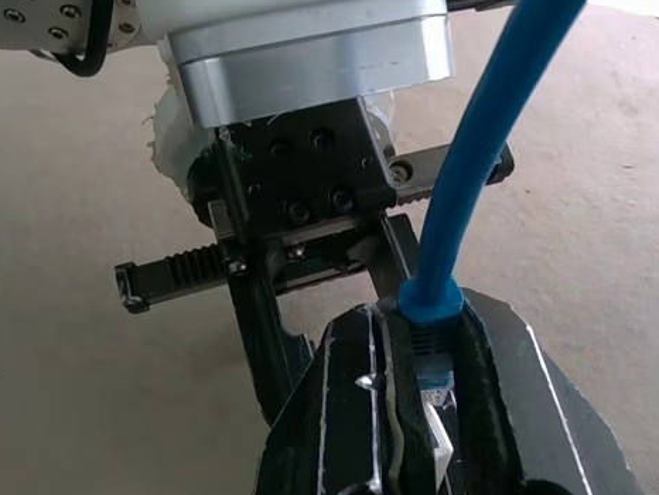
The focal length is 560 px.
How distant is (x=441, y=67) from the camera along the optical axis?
0.088 metres

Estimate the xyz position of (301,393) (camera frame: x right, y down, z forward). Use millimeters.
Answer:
(-3, 18, 68)

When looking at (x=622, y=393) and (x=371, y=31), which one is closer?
(x=371, y=31)

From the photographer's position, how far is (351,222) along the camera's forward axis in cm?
12.9

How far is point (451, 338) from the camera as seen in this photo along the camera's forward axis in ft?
0.274

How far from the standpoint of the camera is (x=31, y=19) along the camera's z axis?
15.9 centimetres

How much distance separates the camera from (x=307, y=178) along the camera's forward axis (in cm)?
12.3

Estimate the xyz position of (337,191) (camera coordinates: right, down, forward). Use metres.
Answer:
(0.002, -0.012, 0.124)

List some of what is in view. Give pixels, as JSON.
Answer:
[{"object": "blue cable", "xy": [516, 98]}]

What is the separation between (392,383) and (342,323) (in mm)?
14

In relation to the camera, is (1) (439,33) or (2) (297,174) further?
(2) (297,174)

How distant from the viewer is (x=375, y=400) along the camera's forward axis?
0.212ft

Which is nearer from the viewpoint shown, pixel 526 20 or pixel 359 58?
pixel 526 20

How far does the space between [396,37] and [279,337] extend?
70mm

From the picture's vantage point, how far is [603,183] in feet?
0.682

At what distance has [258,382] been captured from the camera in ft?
0.412

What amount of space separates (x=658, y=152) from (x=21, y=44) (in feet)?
0.760

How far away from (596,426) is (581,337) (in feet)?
0.364
